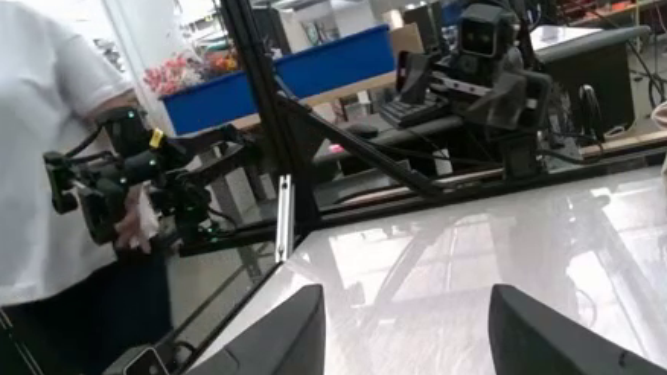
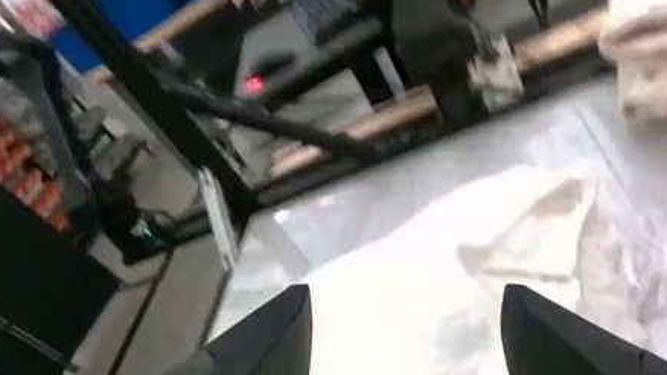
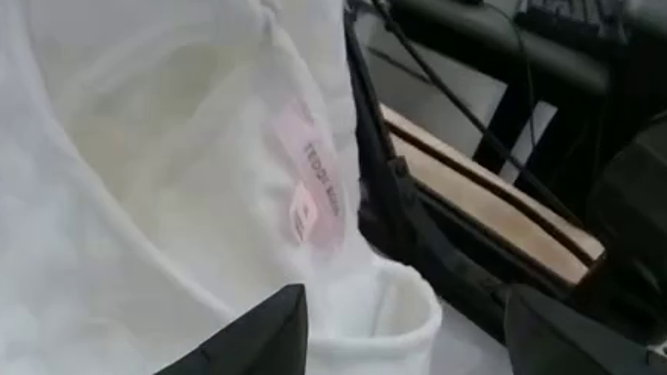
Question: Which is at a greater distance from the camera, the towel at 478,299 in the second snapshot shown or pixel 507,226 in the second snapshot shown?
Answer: Pixel 507,226 in the second snapshot shown

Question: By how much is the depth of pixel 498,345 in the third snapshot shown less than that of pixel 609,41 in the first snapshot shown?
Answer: 808 mm

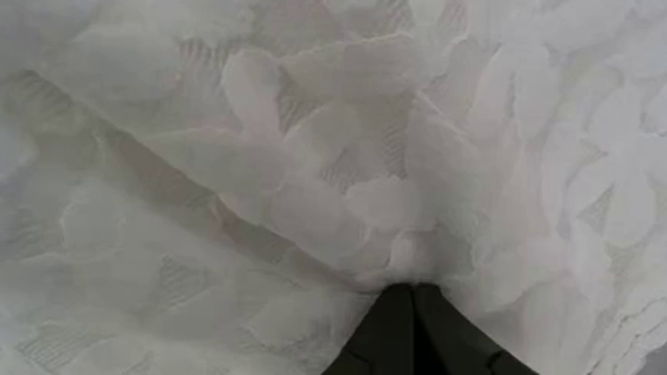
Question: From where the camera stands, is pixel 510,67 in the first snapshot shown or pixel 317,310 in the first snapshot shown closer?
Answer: Pixel 317,310 in the first snapshot shown

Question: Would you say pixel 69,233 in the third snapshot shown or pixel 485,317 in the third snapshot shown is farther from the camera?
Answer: Pixel 485,317 in the third snapshot shown

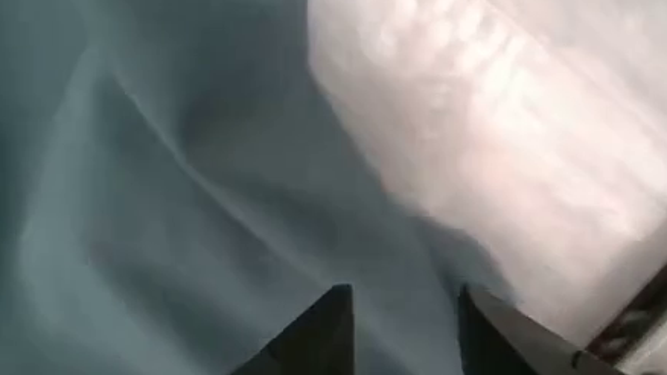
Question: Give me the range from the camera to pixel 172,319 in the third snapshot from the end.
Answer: 148 mm

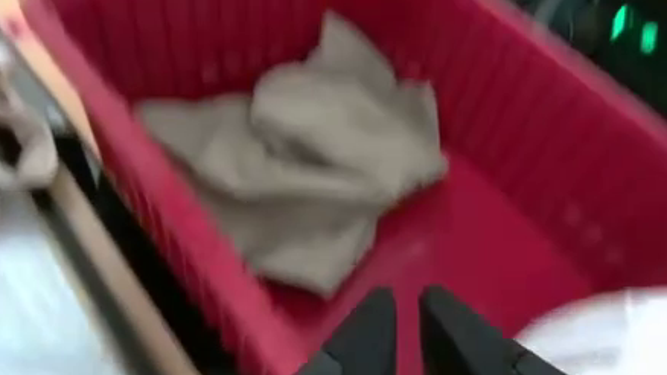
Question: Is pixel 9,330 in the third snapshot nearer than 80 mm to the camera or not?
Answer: Nope

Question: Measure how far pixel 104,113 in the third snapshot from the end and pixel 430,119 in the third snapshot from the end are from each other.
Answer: 58 mm

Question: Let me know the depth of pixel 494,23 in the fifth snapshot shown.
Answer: 161 mm

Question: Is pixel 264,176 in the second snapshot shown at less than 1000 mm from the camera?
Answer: Yep

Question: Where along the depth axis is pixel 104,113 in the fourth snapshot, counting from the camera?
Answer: 85 mm

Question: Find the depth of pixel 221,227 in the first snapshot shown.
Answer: 968 mm

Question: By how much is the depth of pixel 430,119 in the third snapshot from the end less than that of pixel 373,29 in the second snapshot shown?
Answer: 933 mm

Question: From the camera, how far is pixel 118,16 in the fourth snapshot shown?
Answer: 80 mm

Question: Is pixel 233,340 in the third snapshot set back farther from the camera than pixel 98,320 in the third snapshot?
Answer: Nope

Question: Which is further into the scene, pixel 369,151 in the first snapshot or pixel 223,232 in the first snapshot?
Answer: Pixel 223,232 in the first snapshot

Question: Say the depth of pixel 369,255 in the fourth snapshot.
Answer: 103 mm

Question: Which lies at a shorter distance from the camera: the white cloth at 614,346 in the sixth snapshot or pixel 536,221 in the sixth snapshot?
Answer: The white cloth at 614,346 in the sixth snapshot

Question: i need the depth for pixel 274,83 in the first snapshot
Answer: 802 mm

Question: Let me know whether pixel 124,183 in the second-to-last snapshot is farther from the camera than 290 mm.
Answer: Nope

